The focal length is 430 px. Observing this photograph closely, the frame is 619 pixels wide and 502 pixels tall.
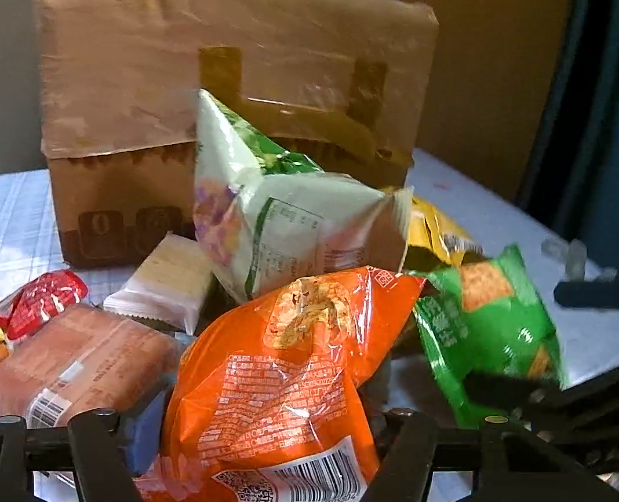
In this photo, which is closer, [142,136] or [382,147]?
[142,136]

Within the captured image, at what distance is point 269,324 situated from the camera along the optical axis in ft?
0.39

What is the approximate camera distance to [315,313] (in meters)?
0.12

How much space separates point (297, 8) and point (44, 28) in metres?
0.15

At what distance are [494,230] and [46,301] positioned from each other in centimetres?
45.8

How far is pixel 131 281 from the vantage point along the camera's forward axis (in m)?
0.24

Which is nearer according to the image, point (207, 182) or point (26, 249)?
point (207, 182)

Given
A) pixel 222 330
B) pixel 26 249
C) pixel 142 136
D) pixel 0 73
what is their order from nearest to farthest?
pixel 222 330, pixel 142 136, pixel 26 249, pixel 0 73

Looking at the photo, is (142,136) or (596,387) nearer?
(596,387)

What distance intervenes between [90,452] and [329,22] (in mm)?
266

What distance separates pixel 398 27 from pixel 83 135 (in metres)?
0.22

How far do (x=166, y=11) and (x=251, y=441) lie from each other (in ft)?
0.76

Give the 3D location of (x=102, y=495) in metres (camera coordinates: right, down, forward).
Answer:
(-0.034, 0.041, 0.058)

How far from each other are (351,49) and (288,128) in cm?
7.0

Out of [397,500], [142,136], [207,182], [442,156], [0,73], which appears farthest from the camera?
[0,73]

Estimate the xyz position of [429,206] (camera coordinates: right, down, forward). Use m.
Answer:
(0.080, -0.030, 0.281)

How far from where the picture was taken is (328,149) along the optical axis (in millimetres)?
300

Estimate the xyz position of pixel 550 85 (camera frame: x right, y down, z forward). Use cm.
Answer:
(43.0, -29.7, 64.4)

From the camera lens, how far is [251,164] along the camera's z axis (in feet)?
0.57

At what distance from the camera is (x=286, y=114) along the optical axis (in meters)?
0.28

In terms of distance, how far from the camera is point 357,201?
151 millimetres

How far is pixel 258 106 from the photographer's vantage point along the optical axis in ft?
0.87

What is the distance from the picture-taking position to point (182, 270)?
0.26 metres
